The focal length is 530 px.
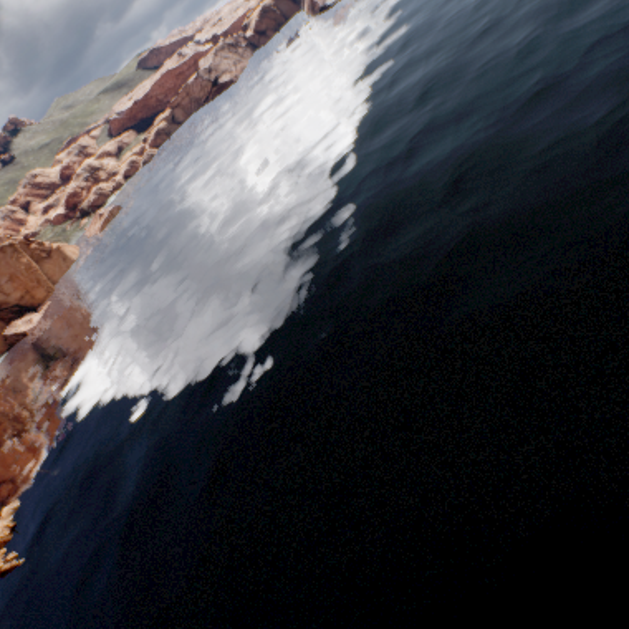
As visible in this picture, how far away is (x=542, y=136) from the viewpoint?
4111 centimetres

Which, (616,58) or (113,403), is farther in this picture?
(113,403)

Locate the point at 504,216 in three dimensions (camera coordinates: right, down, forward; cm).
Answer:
(1215, -662, 3740)

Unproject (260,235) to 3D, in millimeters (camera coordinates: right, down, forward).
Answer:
(-6338, -8780, 58167)

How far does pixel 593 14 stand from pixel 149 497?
54344mm

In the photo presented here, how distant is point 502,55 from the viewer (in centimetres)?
5386

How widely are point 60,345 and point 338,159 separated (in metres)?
47.5

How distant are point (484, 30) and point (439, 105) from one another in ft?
44.5

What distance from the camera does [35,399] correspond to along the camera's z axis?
6430 cm

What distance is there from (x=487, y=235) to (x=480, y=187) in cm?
587

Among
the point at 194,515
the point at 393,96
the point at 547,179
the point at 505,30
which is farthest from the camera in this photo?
the point at 393,96

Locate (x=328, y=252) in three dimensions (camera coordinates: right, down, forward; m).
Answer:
(0.86, -5.53, 47.21)

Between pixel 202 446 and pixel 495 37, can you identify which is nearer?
pixel 202 446

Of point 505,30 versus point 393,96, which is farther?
point 393,96

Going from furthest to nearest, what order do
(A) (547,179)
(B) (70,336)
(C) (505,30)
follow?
(B) (70,336)
(C) (505,30)
(A) (547,179)

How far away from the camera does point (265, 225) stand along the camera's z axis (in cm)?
5921

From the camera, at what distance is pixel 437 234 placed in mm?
40124

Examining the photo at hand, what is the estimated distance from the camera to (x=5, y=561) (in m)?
41.8

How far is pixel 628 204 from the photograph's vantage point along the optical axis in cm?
3224

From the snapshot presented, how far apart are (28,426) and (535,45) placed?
6682cm

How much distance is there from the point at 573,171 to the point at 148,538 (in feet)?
121

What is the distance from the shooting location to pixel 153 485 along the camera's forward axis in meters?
38.6

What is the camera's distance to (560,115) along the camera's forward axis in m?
41.7
